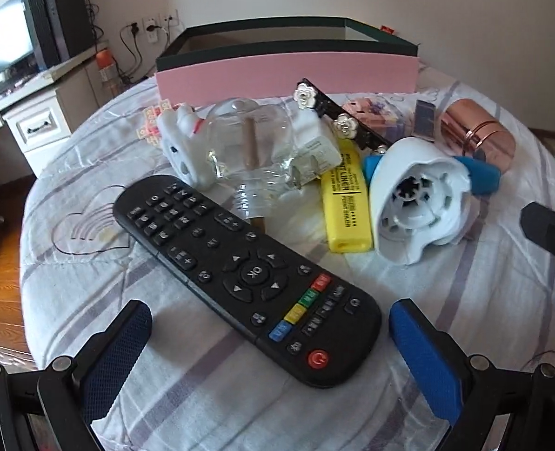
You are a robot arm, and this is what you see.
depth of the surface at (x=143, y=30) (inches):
39
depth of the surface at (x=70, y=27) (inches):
28
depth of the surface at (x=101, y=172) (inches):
7
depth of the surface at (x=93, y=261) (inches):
5
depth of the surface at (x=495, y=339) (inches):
4
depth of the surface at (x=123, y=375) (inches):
3
